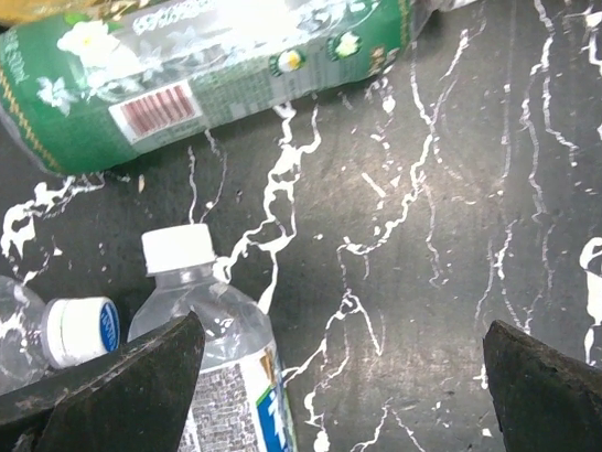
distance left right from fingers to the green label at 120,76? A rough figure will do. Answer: Left: 9 centimeters
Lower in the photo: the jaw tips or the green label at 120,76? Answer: The jaw tips
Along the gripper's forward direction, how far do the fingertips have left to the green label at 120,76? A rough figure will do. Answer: About 10 centimeters
